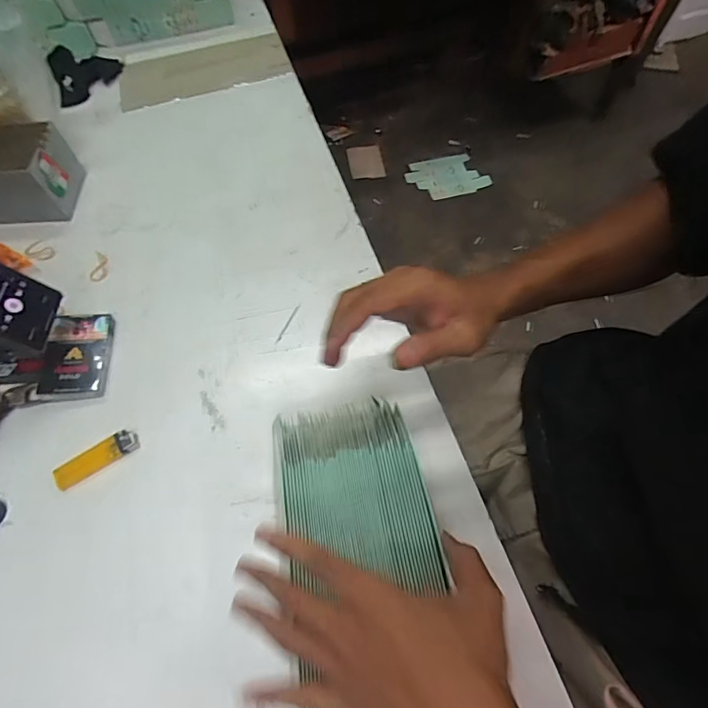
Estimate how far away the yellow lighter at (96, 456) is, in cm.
43.9
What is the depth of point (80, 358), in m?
0.47
